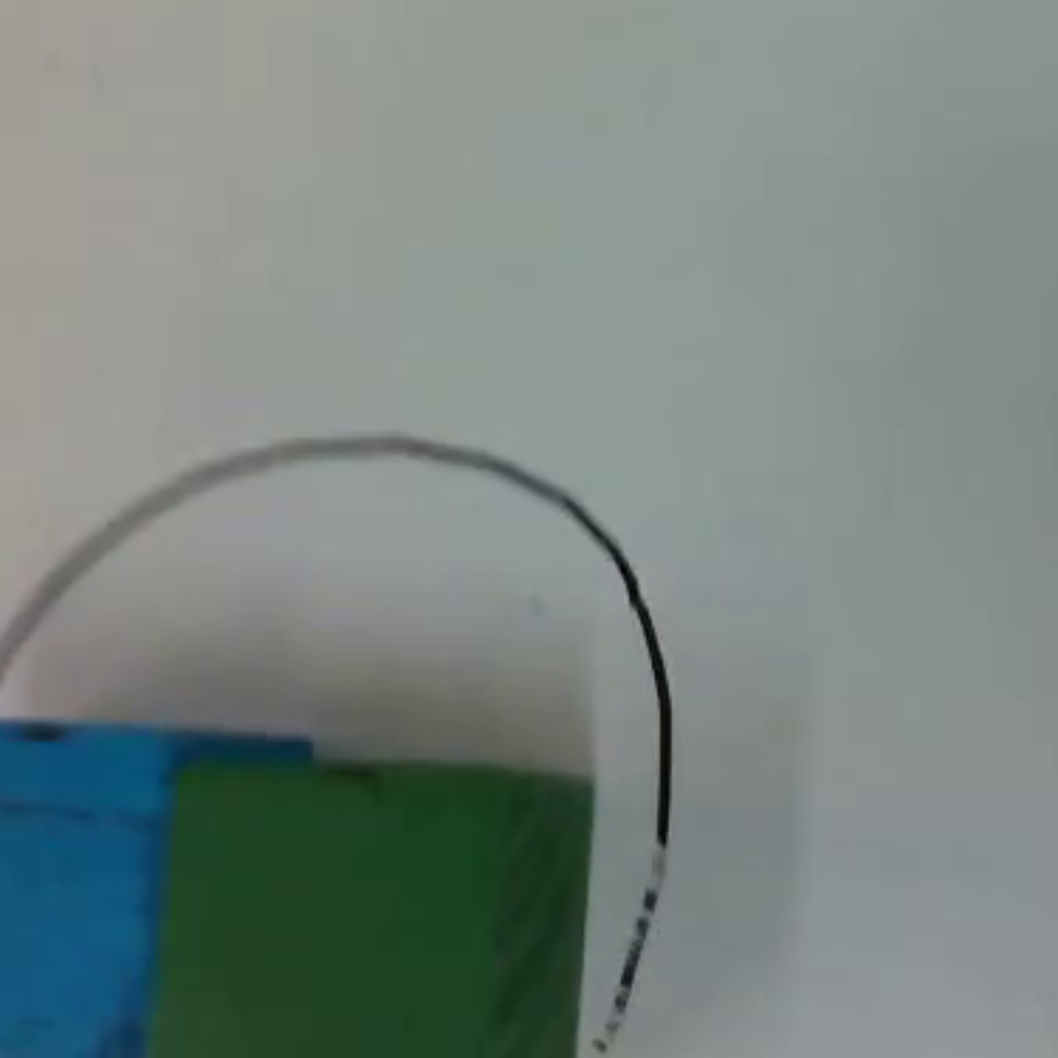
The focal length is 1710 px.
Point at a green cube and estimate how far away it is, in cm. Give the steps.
Position in the image: (354, 909)
Edges: (165, 911), (585, 911)
Size in pixels = 585 - 165 = 420 px
Real size ≈ 6.3 cm
Depth = focal length * real size / size in pixels = 1710 * 6.3 / 420 = 25.6 cm
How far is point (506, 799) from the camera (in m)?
0.239
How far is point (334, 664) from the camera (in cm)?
29.6
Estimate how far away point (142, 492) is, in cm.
30.9
